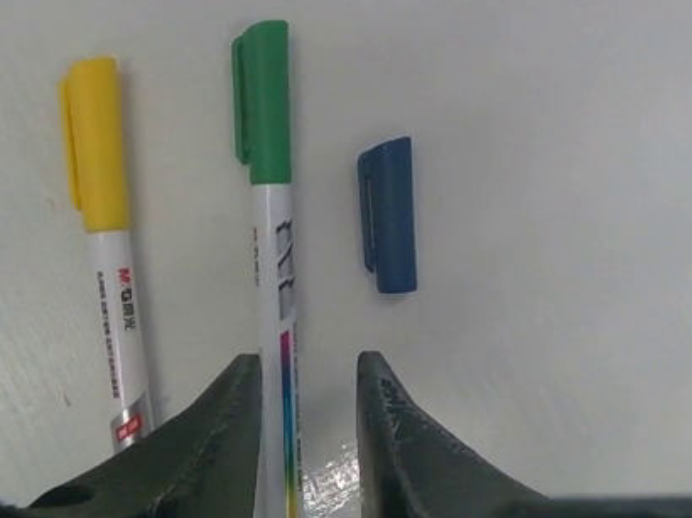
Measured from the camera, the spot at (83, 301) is 16.3 cm away.
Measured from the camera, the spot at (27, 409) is 16.1 cm away.
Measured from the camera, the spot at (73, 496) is 7.3 cm away.
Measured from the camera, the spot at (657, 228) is 20.7 cm away.
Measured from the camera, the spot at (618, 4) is 20.2 cm away.
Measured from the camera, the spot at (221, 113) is 17.2 cm away.
